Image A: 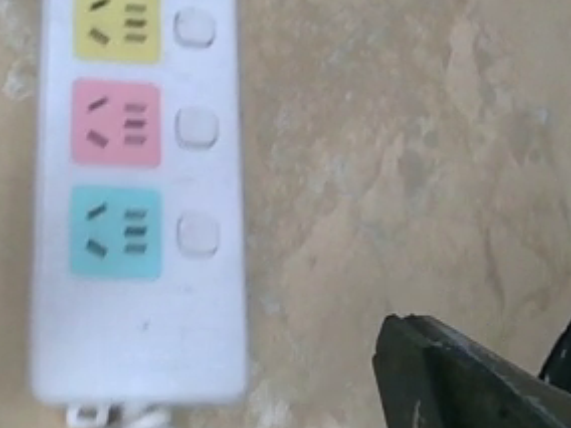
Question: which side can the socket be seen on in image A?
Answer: Left.

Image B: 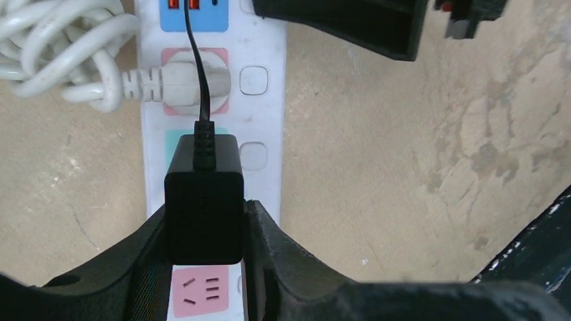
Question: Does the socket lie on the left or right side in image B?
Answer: Left.

